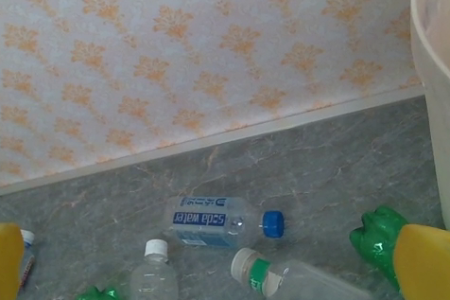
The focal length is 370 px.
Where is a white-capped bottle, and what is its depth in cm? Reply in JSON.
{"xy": [153, 283], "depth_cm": 45.8}
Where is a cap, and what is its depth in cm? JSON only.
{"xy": [273, 220], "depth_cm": 45.3}
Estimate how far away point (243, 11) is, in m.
0.477
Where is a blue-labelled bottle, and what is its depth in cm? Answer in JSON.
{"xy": [196, 220], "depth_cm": 48.1}
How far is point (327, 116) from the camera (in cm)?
57.3
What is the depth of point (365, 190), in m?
0.470
